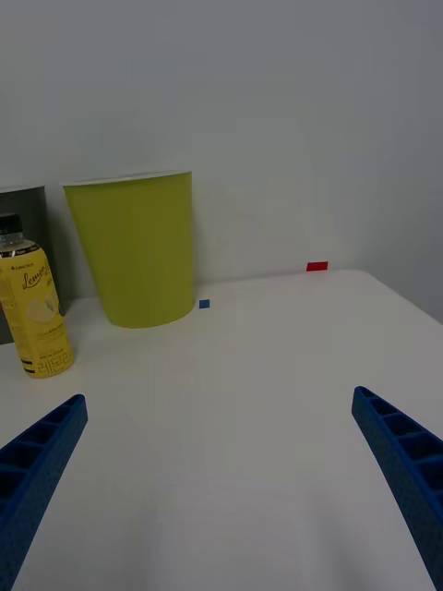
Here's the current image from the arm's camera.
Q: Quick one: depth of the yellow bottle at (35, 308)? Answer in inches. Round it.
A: I'd estimate 17 inches.
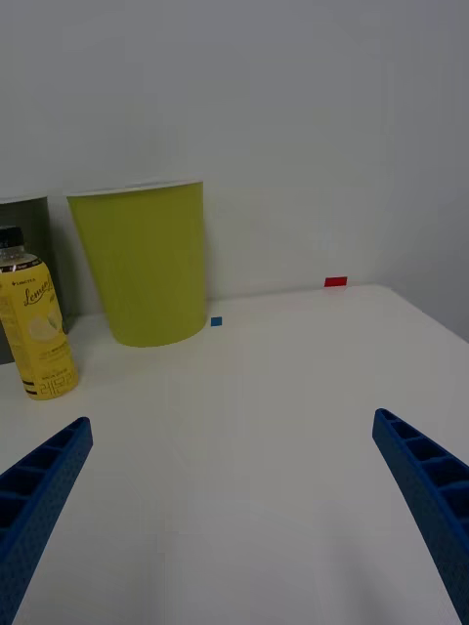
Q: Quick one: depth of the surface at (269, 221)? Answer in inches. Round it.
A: I'd estimate 28 inches.
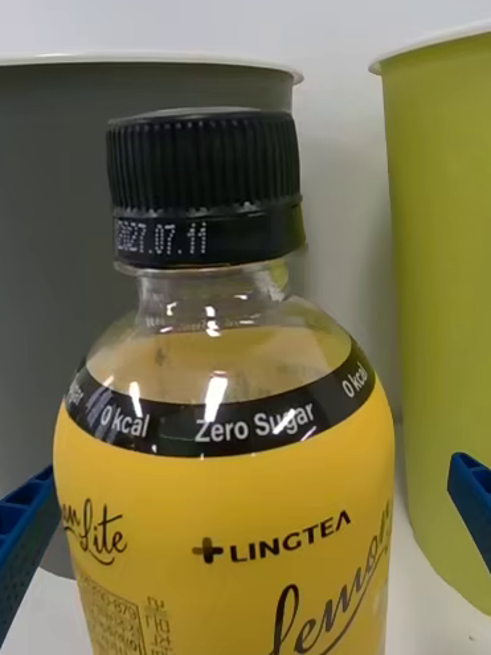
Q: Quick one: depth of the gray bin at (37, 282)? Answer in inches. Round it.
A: I'd estimate 7 inches.
